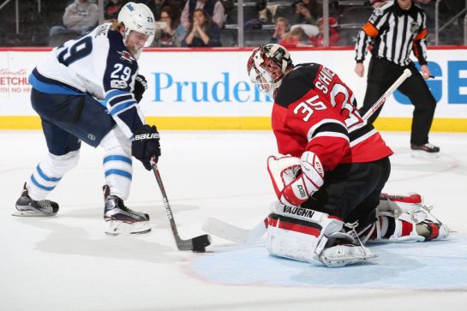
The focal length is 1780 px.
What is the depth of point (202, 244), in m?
7.29
